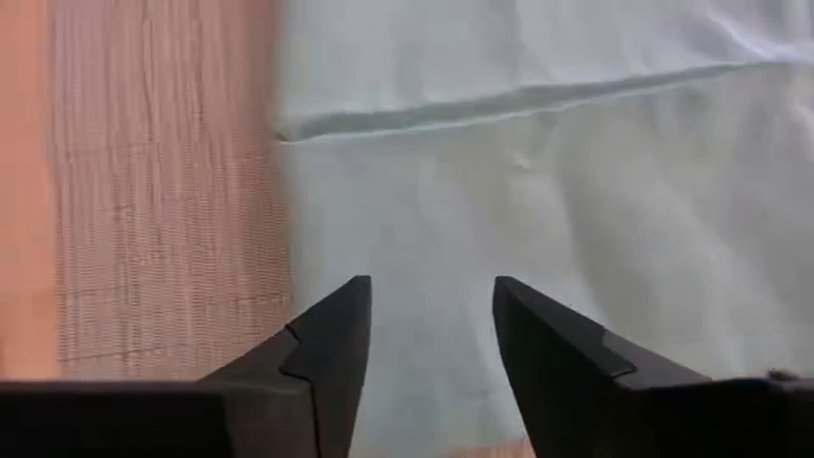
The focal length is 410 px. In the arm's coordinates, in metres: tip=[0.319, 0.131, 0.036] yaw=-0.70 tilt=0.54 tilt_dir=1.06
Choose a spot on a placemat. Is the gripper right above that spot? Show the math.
Placemat: at (165, 191)
Spot straight below the gripper: (449, 301)
Gap right in the image ≈ -0.109 m
Gap up in the image ≈ 0.043 m
Image right, in the arm's axes = (cos(yaw), sin(yaw)) = (cos(-0.70), sin(-0.70)) = (0.765, -0.644)
Image up, in the arm's axes = (-sin(yaw), cos(yaw)) = (0.644, 0.765)
Move = gap right × image right + gap up × image up = -0.109 × (0.765, -0.644) + 0.043 × (0.644, 0.765) = (-0.056, 0.103) m
Goal = tip + move = (0.319, 0.131) + (-0.056, 0.103) = (0.263, 0.234) m
Distance to move = √((-0.056)² + 0.103²) = 0.117 m
Lined up (within 0.02 m)? 0.117 ≥ 0.02, so no
